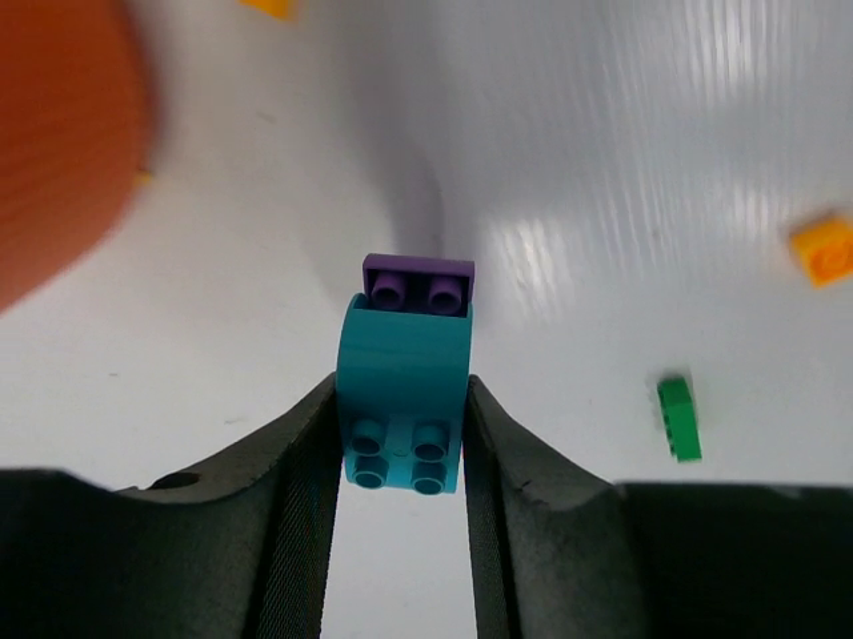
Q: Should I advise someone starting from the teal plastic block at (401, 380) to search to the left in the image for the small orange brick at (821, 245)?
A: no
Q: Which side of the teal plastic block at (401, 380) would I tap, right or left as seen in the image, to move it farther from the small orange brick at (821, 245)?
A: right
